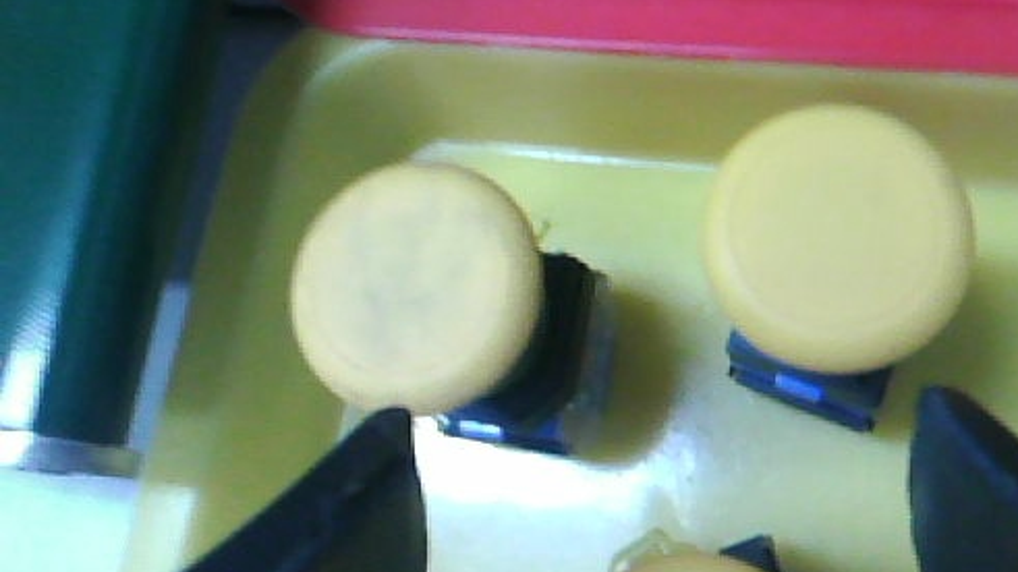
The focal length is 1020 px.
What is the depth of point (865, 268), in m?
0.141
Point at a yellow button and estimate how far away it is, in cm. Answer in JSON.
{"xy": [840, 216], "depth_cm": 14.4}
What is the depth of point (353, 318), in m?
0.150
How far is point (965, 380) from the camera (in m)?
0.210
